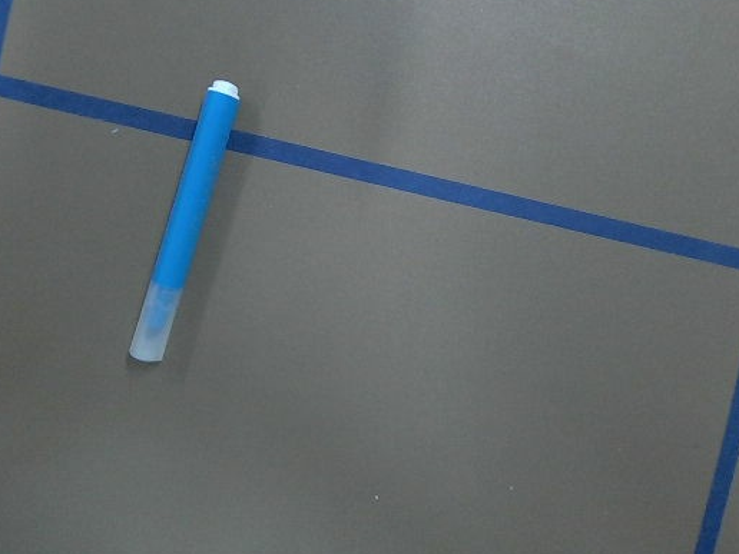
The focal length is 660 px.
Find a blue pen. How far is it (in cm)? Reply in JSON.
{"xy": [221, 103], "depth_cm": 30.2}
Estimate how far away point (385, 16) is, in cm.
31.7
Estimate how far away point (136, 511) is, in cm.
31.6
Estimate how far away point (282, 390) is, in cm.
31.8
